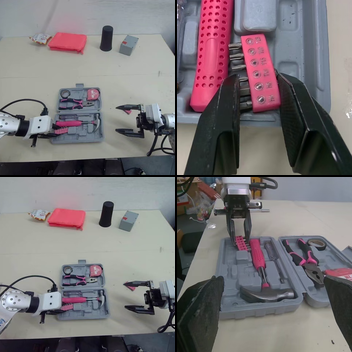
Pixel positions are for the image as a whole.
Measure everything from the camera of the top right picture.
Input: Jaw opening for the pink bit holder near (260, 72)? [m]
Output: 0.016m.
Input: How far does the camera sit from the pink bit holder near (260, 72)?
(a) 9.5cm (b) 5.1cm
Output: a
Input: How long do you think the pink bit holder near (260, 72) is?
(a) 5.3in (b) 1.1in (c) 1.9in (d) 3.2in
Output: c
